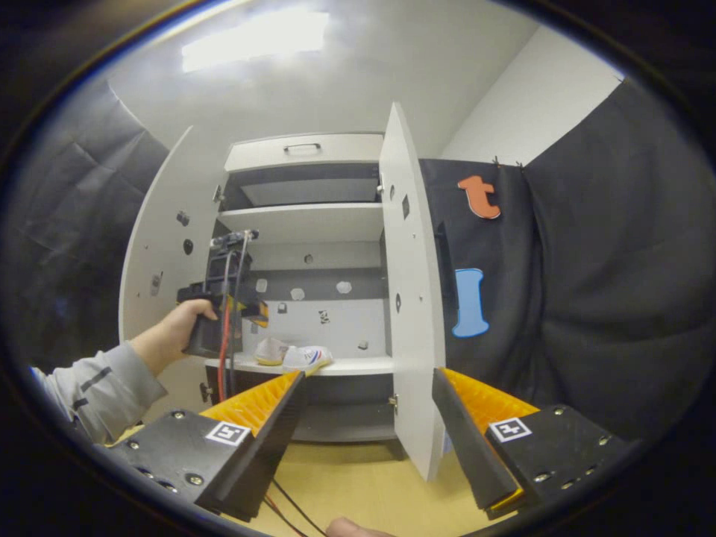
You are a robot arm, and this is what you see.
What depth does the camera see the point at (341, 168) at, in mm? Roughly 663 mm.
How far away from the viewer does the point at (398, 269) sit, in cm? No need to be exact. About 42 cm.
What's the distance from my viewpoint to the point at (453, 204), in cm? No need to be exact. 102 cm from the camera.
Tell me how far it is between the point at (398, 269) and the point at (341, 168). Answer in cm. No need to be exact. roughly 44 cm
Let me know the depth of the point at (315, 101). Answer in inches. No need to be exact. I'd say 63 in.
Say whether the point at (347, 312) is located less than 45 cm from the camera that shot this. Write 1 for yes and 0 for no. 0
